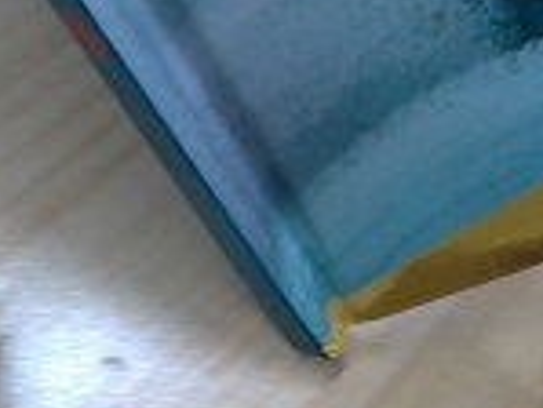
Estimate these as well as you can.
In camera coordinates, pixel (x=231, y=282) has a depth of 11 cm.
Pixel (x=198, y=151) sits 10 cm from the camera.
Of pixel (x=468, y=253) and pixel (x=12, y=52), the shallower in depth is pixel (x=468, y=253).
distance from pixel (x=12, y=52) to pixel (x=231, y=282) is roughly 5 cm
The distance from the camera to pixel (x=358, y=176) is 10 cm.
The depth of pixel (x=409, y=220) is 10 cm.
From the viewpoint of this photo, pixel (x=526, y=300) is 11 cm away.
